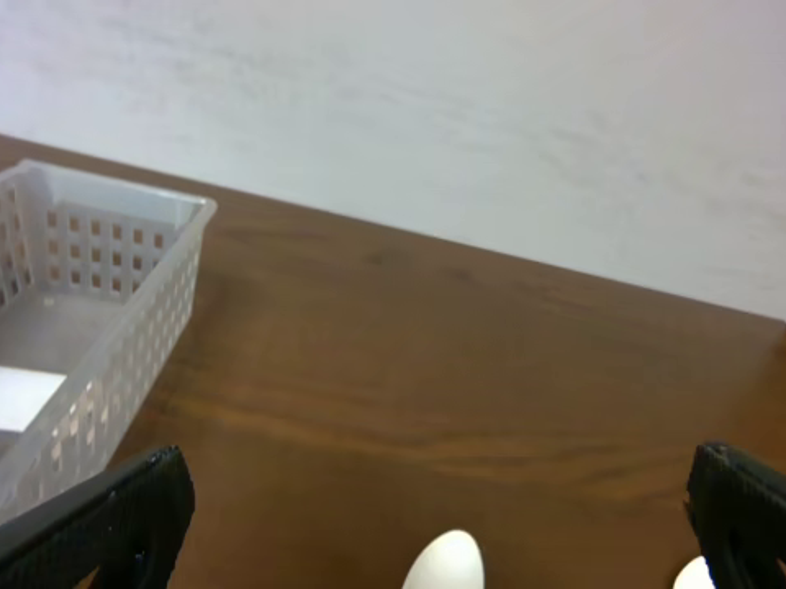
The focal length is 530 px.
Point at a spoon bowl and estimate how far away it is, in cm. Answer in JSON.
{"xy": [446, 562], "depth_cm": 27.3}
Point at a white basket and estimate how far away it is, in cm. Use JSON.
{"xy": [141, 311], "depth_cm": 25.5}
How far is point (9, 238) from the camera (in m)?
0.329
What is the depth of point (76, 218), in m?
0.347
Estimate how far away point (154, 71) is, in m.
0.533
